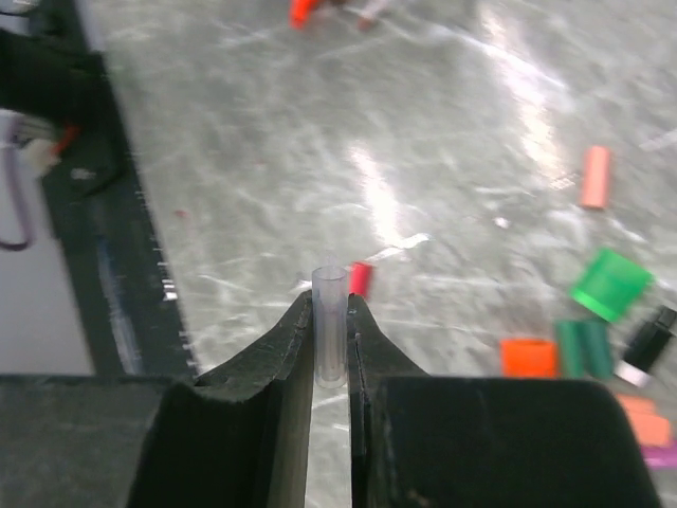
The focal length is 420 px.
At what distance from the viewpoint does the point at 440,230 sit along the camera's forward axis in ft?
0.830

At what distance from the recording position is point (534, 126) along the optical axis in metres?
0.231

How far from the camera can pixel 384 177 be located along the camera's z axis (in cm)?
26.7

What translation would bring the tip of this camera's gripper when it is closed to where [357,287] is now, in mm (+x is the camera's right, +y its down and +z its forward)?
(12, 4, 119)

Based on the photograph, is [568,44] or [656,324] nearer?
[656,324]

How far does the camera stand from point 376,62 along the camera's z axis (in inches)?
10.55

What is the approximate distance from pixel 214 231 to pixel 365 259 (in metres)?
0.129

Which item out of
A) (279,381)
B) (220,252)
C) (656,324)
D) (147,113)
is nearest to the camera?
(279,381)

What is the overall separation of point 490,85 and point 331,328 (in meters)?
0.185

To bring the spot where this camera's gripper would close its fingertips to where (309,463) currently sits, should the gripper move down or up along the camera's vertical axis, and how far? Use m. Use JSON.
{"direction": "down", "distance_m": 0.132}

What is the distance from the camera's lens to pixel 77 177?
14.91 inches

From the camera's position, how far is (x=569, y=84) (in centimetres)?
22.3

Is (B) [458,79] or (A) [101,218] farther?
(A) [101,218]

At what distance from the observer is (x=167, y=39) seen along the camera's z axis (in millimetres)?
342

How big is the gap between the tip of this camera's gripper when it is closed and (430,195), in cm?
13.2

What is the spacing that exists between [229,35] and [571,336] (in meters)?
0.312

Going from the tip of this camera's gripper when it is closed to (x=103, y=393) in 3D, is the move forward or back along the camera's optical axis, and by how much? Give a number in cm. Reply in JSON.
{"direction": "back", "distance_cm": 11.6}

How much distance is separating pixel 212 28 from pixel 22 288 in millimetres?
330

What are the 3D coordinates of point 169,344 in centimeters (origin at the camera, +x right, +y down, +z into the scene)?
(-14.7, 7.7, 34.5)

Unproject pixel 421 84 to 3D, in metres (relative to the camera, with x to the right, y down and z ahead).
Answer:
(0.046, -0.103, 0.256)

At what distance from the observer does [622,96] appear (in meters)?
0.213

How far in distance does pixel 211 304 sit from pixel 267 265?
0.205 ft

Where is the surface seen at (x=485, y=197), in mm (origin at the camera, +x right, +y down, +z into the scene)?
(81, -32, 242)

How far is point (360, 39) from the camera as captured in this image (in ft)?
0.892

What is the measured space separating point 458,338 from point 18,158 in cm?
46.7

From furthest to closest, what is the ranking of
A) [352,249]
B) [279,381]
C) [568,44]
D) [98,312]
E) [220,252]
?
[98,312] > [220,252] > [352,249] > [568,44] > [279,381]
